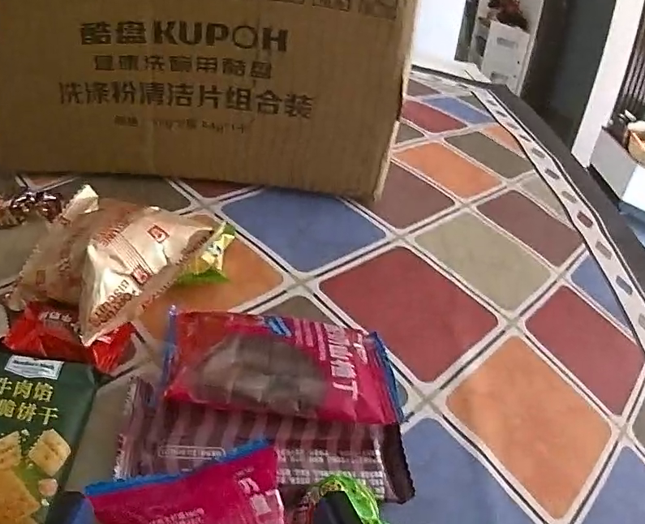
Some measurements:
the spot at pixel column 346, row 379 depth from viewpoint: 0.16 m
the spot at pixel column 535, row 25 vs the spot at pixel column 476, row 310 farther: the spot at pixel column 535, row 25
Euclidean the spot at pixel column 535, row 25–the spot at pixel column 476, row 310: 3.63 m
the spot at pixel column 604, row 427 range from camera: 0.20 m
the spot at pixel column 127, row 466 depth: 0.13 m
